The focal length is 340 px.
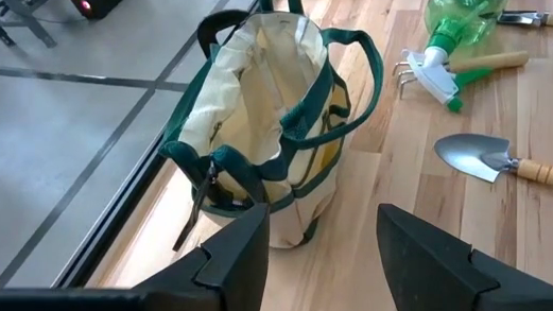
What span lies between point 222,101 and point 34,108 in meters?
2.655

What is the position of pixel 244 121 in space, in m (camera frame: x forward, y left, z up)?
(0.348, 0.032, 0.034)

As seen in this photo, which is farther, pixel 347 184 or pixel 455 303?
pixel 347 184

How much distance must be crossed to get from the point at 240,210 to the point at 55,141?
2267mm

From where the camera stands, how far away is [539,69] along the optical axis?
392 mm

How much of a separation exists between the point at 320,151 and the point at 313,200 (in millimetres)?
49

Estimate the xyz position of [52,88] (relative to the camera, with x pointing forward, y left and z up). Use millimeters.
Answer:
(2517, 1593, 475)

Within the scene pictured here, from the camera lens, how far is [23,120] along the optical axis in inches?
92.78

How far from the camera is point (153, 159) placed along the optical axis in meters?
0.460

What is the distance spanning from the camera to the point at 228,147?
21.2cm

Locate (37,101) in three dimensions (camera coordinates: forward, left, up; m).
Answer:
(2.469, 1.667, 0.377)

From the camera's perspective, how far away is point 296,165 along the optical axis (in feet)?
0.789

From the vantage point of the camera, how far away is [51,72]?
2.666 metres

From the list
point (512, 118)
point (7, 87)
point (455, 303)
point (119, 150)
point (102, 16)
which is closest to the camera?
point (455, 303)

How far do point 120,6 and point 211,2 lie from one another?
978 millimetres

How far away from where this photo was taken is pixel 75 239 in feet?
5.203

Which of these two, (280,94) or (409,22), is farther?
(409,22)

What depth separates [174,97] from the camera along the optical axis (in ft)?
6.735

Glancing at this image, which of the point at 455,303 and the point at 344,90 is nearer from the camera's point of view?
the point at 455,303

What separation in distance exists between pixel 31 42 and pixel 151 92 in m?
1.765

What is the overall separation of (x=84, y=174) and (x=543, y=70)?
198.8 centimetres

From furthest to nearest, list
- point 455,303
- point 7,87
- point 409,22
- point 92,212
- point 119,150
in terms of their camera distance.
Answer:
point 7,87 → point 119,150 → point 92,212 → point 409,22 → point 455,303

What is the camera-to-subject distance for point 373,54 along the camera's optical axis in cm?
29.1
